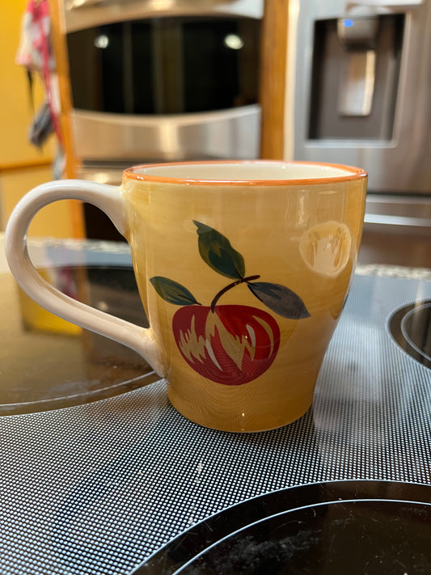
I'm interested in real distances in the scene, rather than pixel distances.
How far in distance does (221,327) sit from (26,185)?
2.62 m

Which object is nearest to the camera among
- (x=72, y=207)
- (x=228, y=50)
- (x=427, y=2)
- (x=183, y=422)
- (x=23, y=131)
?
(x=183, y=422)

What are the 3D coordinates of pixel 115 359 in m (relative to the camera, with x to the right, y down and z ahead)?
(-0.08, 0.06, 0.37)

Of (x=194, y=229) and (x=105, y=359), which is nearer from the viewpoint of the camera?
(x=194, y=229)

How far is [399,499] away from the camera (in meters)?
0.23

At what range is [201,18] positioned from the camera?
1117 millimetres

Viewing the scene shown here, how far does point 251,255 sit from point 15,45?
2.76 meters

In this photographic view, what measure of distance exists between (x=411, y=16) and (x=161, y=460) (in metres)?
1.05

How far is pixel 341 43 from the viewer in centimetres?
102

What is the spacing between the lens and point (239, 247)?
0.79 feet

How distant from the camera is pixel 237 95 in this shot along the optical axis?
1.16m

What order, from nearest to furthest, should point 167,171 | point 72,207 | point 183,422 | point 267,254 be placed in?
point 267,254 < point 183,422 < point 167,171 < point 72,207

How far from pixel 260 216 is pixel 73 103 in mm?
1307

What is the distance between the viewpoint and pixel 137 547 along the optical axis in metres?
0.20

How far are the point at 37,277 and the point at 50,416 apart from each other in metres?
0.09

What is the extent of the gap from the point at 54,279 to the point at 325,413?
14.7 inches

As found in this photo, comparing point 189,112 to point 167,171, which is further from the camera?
point 189,112

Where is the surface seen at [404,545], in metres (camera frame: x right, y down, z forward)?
(0.08, 0.11, 0.20)

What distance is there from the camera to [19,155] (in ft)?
8.45

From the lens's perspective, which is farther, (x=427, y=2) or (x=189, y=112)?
(x=189, y=112)

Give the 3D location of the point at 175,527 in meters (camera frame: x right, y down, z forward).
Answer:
(-0.02, 0.11, 0.21)

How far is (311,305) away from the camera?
26cm

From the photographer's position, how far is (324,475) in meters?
0.24
